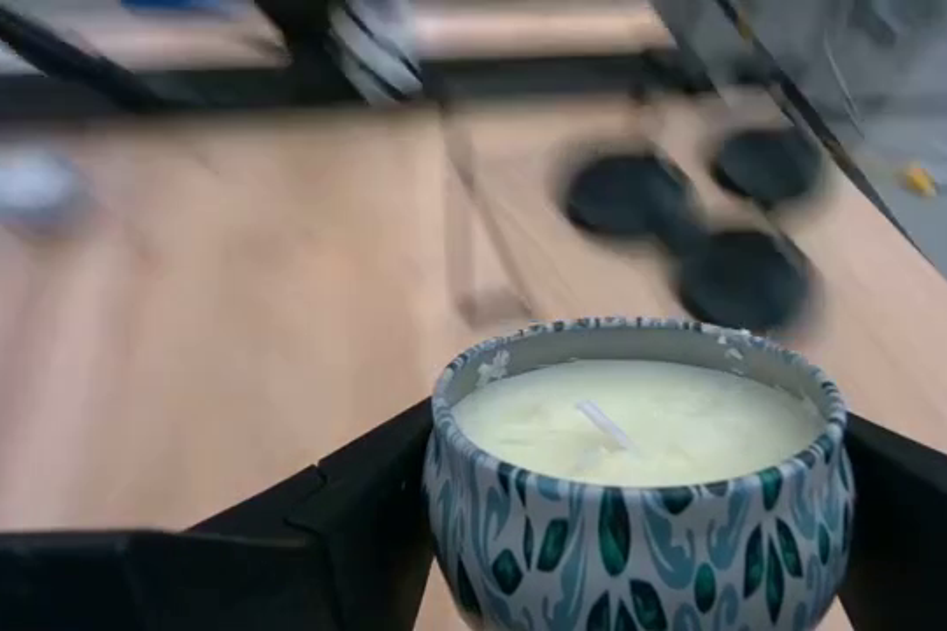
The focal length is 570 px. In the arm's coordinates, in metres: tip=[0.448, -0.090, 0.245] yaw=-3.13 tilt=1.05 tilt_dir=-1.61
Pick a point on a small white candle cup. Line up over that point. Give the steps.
Small white candle cup: at (565, 553)
Spot straight below the gripper: (613, 415)
Offset right in the picture ≈ -0.011 m
Offset up in the picture ≈ -0.034 m
Picture right, in the arm's axes = (cos(yaw), sin(yaw)) = (cos(-3.13), sin(-3.13)) = (-1.000, -0.012)
Picture up, in the arm's axes = (-sin(yaw), cos(yaw)) = (0.012, -1.000)
Move = offset right × picture right + offset up × picture up = -0.011 × (-1.000, -0.012) + (-0.034) × (0.012, -1.000) = (0.011, 0.034) m
New position = tip + move = (0.448, -0.090) + (0.011, 0.034) = (0.459, -0.056) m
Length of the move = √(0.011² + 0.034²) = 0.036 m
Lined up already (within 0.02 m)? 0.036 ≥ 0.02, so no
